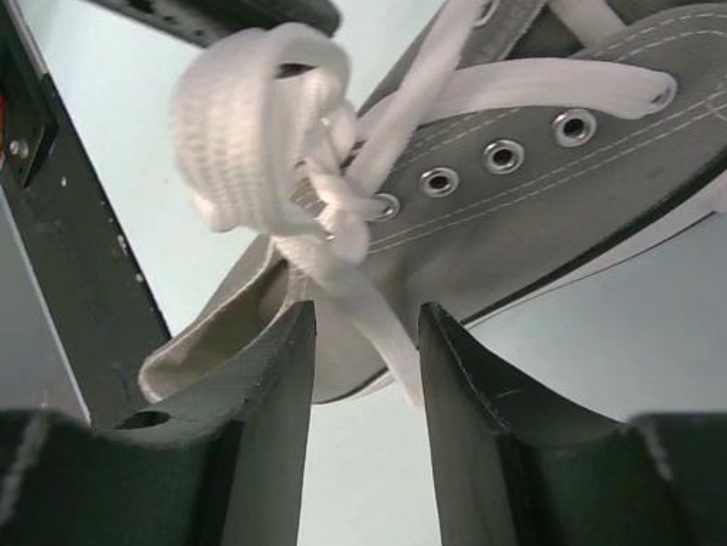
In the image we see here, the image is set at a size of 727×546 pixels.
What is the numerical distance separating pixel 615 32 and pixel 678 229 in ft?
0.18

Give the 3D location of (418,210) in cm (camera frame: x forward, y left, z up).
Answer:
(14.4, -1.4, 1.6)

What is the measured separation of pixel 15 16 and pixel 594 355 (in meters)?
0.46

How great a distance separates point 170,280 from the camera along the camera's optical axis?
12.66 inches

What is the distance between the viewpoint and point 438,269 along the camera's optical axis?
15.7 centimetres

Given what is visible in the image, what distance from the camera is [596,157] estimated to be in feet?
0.42

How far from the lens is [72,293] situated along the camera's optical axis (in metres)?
0.39

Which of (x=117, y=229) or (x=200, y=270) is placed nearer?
(x=200, y=270)

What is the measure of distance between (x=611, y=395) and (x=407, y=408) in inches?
3.14

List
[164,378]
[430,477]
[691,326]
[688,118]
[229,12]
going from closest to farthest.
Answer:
[229,12] → [688,118] → [691,326] → [164,378] → [430,477]

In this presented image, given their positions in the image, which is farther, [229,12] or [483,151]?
[483,151]

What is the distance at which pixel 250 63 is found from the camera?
0.211ft

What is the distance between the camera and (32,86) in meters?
0.39

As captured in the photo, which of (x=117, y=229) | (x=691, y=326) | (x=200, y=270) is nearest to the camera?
(x=691, y=326)

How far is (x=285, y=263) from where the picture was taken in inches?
6.80

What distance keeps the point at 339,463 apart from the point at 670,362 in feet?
0.48

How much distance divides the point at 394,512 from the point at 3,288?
0.41 metres

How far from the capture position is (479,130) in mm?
126

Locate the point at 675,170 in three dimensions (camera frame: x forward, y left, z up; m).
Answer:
(0.126, -0.072, 0.024)

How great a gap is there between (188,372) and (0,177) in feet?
1.19

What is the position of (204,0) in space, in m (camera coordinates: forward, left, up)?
(0.069, 0.020, 0.034)

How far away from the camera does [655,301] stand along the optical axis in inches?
6.34
